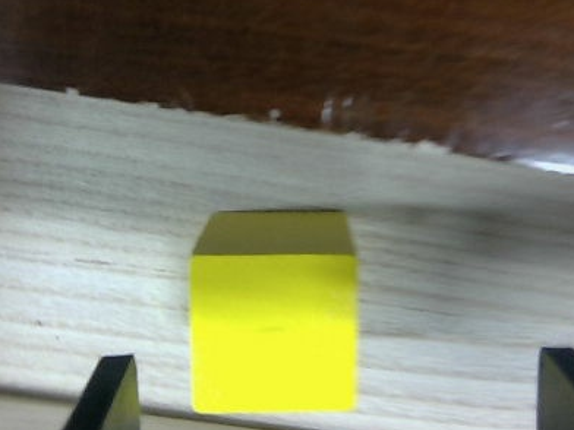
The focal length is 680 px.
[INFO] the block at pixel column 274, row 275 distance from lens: 20 cm.
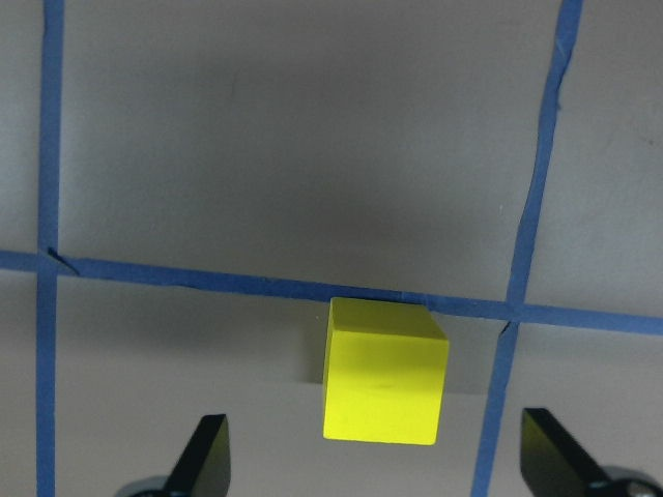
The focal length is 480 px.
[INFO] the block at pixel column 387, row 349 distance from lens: 20 cm.
